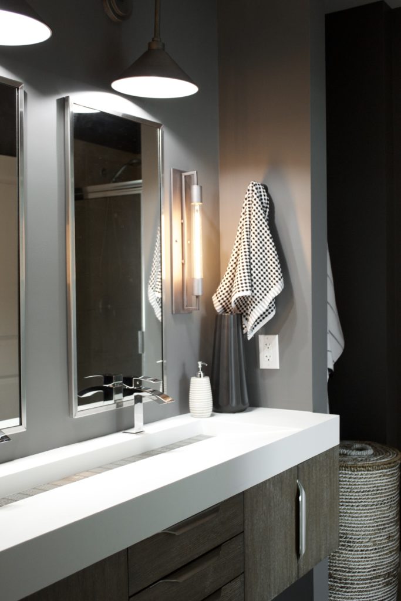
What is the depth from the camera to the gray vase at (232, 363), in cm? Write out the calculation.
Edges: (223, 314), (232, 413)
Actual size across the line of sight: about 34.9 cm
Size in pixels = sqrt((232 - 223)^2 + (413 - 314)^2) = 99 px
Focal length: about 680 px
Distance from the camera = focal length * actual size / size in pixels = 680 * 34.9 / 99 = 239.7 cm
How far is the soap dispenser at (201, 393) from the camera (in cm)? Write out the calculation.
Edges: (200, 361), (200, 418)
Actual size across the line of sight: about 19.5 cm
Size in pixels = 418 - 361 = 57 px
Distance from the camera = focal length * actual size / size in pixels = 680 * 19.5 / 57 = 232.6 cm
